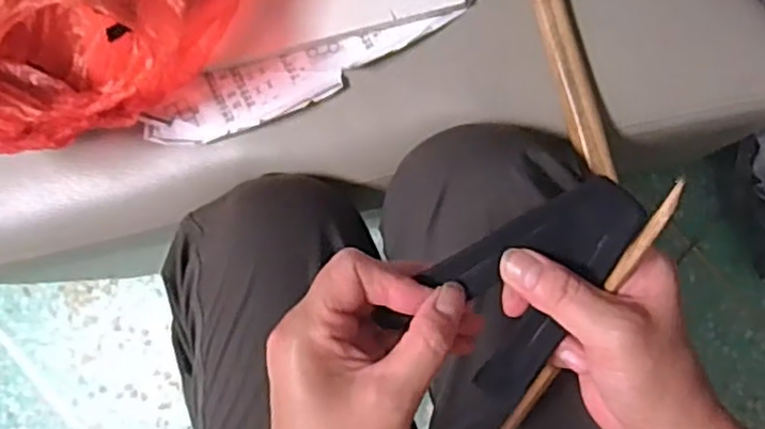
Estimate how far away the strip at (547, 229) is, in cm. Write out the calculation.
Opposite edges: (602, 177), (507, 408)
True span ≈ 11.4 cm
Apparent span = sqrt((602 - 507)^2 + (408 - 177)^2) = 250 px
Focal length ≈ 710 px
Depth = focal length * true span / apparent span = 710 * 11.4 / 250 = 32.4 cm
